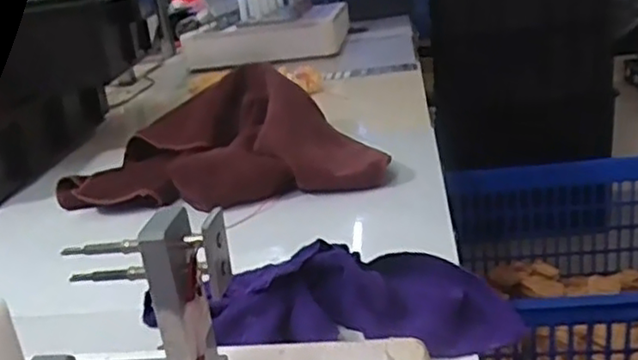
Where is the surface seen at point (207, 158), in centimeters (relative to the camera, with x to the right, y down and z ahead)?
(-11.2, -2.1, 67.6)

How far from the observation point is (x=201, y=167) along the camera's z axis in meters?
0.67

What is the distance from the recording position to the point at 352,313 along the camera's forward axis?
0.44 metres

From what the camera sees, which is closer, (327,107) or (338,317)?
(338,317)

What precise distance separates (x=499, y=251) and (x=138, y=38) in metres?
1.11

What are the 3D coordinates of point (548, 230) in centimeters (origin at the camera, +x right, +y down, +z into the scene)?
(58.0, 12.7, 170.1)

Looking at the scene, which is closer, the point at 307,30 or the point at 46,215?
the point at 46,215

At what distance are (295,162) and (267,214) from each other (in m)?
0.06

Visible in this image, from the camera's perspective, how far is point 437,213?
0.60 meters

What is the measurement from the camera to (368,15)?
6.539 ft

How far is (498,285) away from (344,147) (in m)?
1.04

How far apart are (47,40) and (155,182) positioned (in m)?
0.27

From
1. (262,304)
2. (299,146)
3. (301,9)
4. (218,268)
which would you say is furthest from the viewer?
(301,9)

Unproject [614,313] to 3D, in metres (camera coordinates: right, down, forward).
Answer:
(0.463, 0.209, 1.052)

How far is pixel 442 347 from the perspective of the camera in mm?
404

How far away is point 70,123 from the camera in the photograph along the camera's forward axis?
964 millimetres

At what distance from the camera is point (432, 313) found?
42.5cm

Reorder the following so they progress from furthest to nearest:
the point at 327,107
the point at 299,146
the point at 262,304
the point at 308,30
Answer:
the point at 308,30
the point at 327,107
the point at 299,146
the point at 262,304

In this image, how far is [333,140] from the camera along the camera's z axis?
2.346 ft

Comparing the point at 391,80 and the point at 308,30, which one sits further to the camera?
the point at 308,30

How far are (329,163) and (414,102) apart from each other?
0.41 m

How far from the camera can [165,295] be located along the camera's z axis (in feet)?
0.79

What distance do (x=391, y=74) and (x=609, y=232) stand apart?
82.6 centimetres
